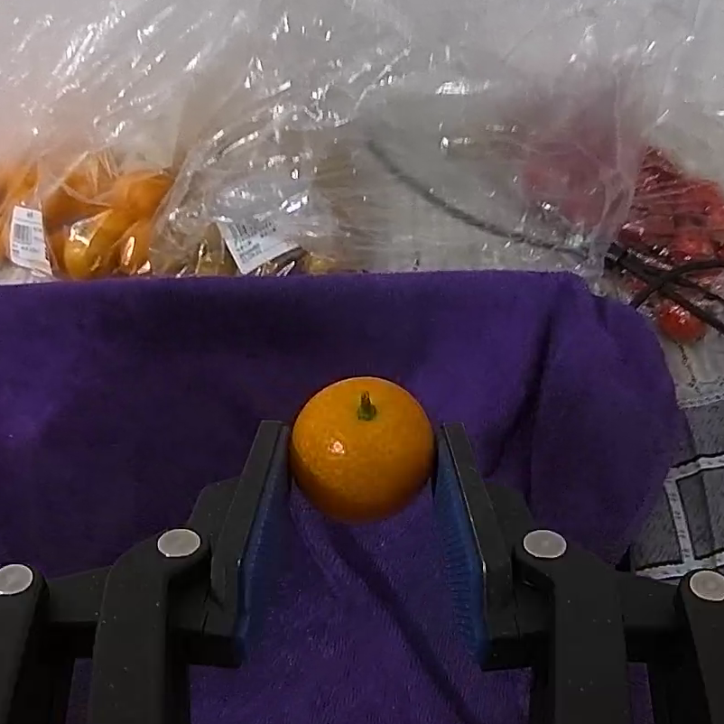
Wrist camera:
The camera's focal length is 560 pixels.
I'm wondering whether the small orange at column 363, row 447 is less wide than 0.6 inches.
No.
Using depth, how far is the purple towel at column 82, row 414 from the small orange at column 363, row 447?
7.2 inches.
